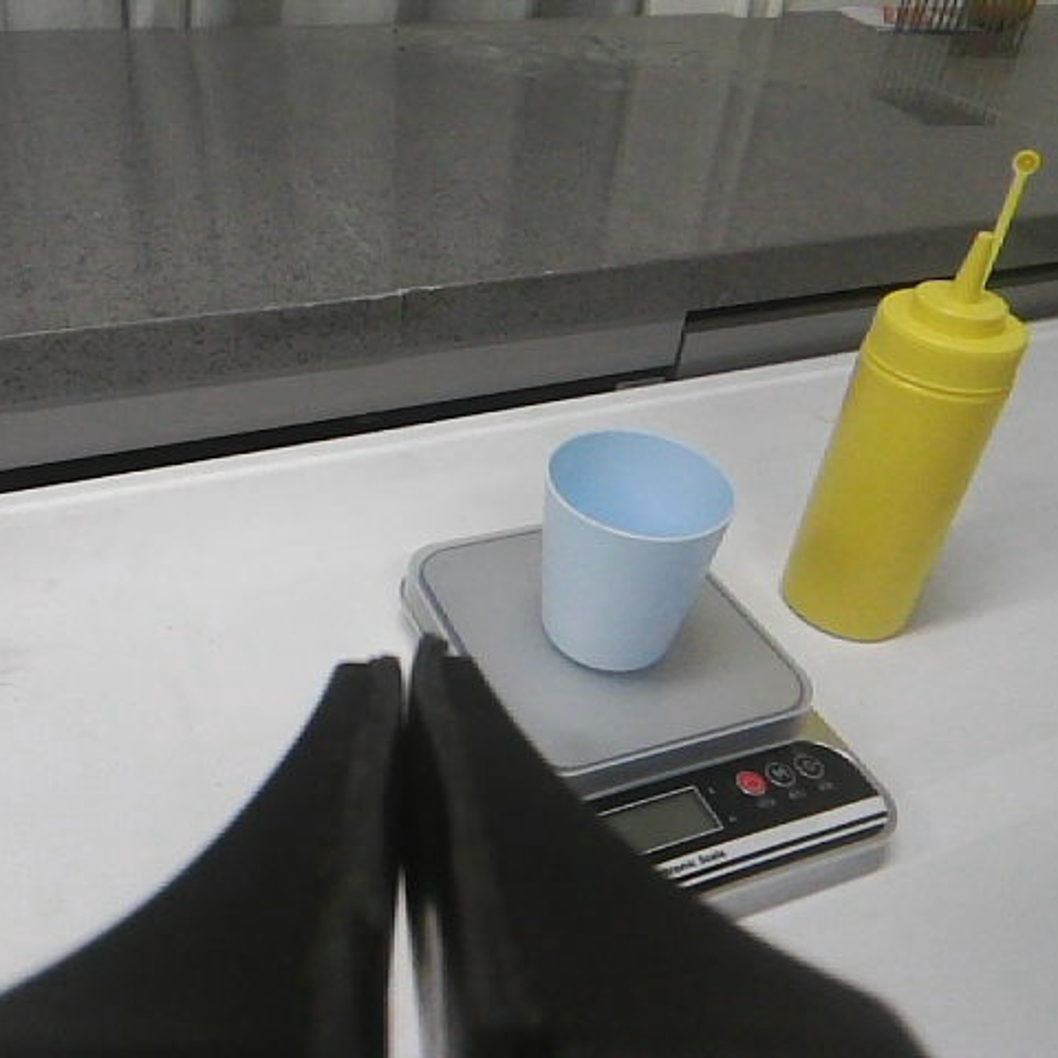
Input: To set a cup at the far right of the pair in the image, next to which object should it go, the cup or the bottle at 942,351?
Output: The bottle
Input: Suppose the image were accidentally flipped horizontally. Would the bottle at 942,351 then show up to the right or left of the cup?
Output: Left
